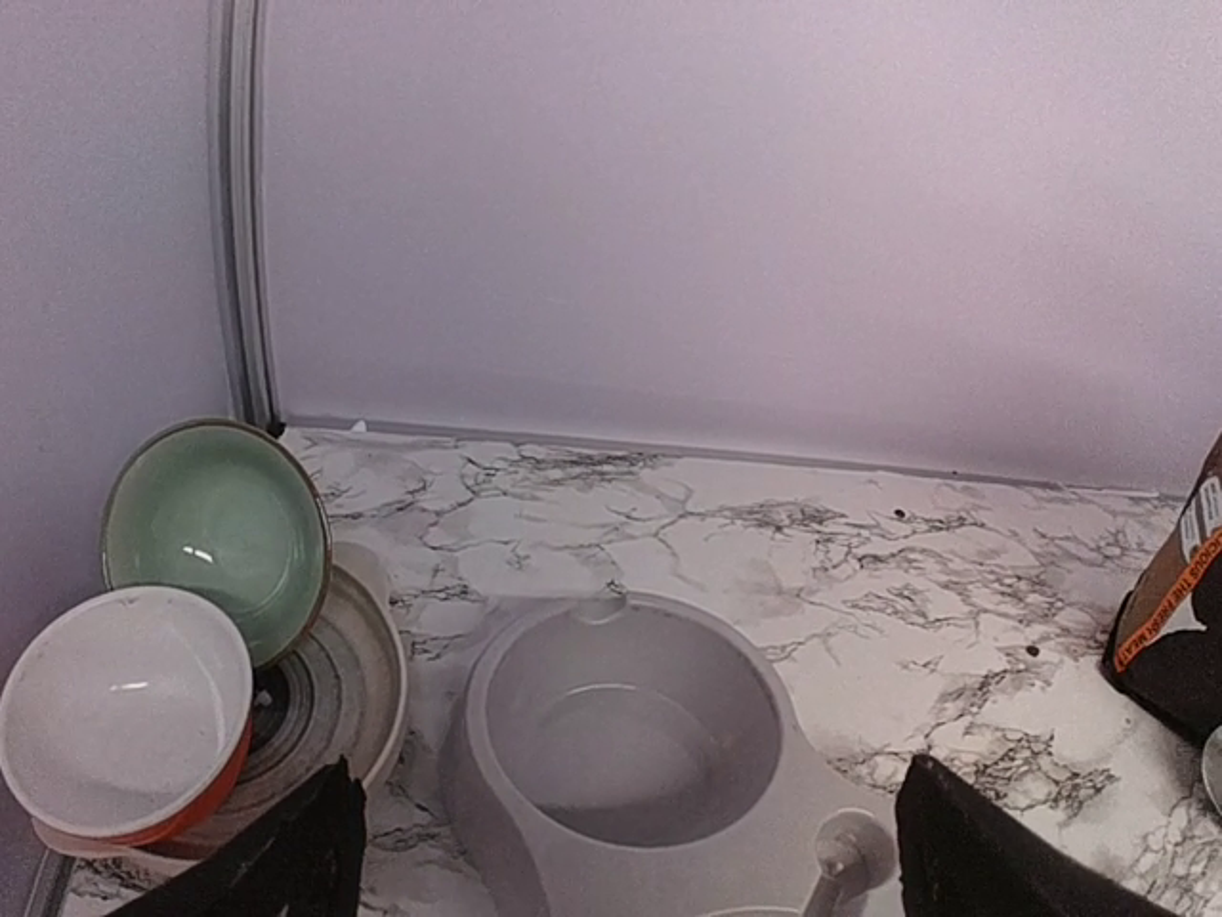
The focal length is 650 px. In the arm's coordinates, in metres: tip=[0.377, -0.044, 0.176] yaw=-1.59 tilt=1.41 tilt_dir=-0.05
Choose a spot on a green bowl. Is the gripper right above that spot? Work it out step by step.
Green bowl: at (214, 514)
Where the gripper would land: below the picture
Gap right in the picture ≈ -0.187 m
Gap up in the picture ≈ 0.168 m
Picture right, in the arm's axes = (cos(yaw), sin(yaw)) = (cos(-1.59), sin(-1.59)) = (-0.019, -1.000)
Picture up, in the arm's axes = (-sin(yaw), cos(yaw)) = (1.000, -0.019)
Move = gap right * picture right + gap up * picture up = -0.187 * (-0.019, -1.000) + 0.168 * (1.000, -0.019) = (0.172, 0.184) m
New position = tip + move = (0.377, -0.044) + (0.172, 0.184) = (0.549, 0.140) m
Length of the move = sqrt(0.172^2 + 0.184^2) = 0.252 m
Lined up (within 0.02 m)? 0.252 >= 0.02, so no
